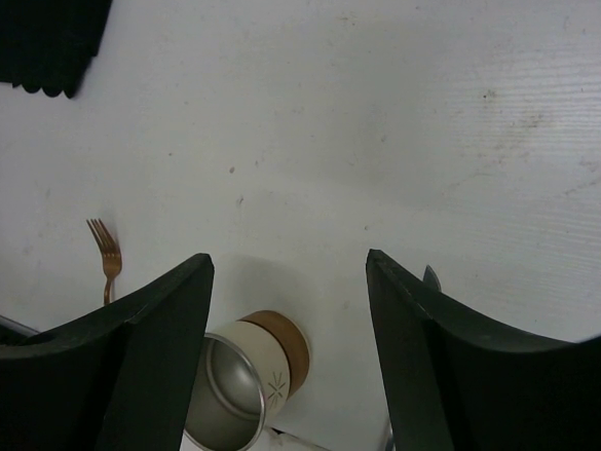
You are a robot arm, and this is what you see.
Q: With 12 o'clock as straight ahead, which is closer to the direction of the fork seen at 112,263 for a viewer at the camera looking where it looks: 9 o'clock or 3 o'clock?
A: 9 o'clock
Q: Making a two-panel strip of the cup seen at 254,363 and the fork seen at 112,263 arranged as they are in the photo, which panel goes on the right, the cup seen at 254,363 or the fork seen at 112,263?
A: the cup
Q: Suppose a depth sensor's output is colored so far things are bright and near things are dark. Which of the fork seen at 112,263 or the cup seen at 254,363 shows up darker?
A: the cup
